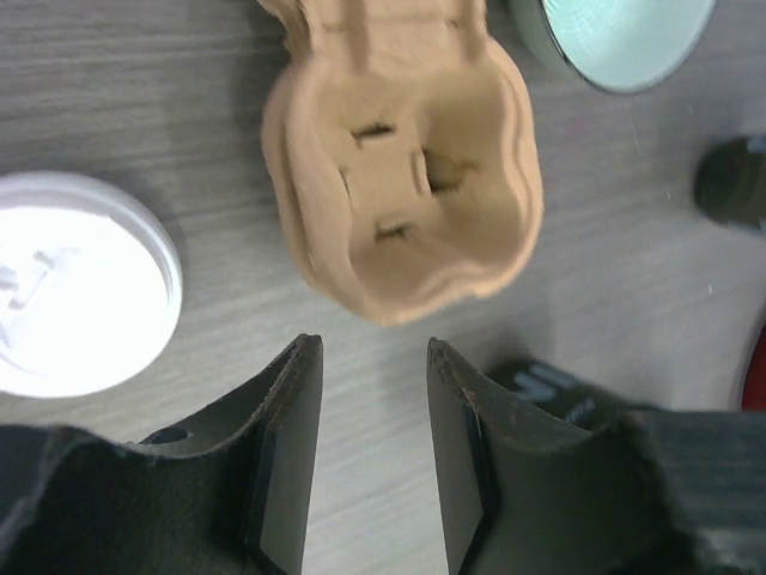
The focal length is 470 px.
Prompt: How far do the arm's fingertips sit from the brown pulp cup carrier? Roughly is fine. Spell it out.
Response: One hundred three millimetres

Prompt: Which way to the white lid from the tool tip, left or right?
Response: Left

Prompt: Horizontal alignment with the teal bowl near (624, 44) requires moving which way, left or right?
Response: Right

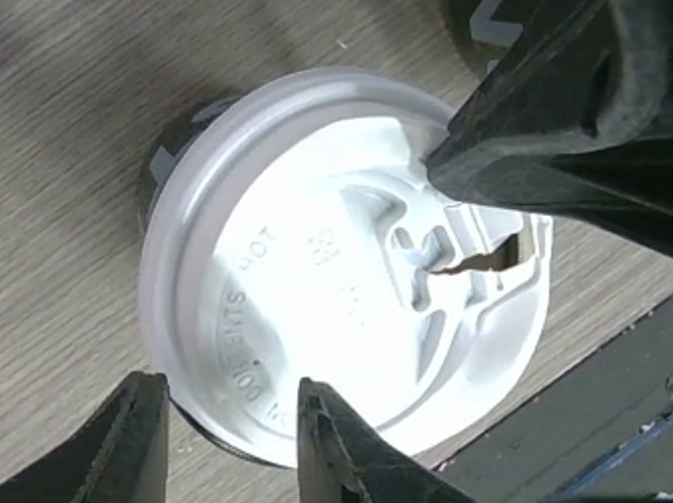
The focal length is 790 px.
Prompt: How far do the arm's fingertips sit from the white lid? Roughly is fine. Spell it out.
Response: Thirty-four millimetres

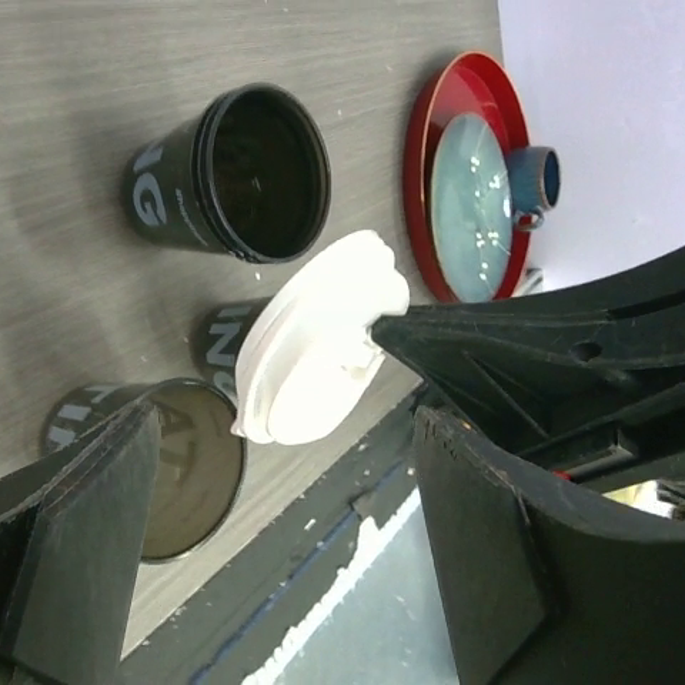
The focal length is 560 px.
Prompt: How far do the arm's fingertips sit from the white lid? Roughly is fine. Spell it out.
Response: Thirty-five millimetres

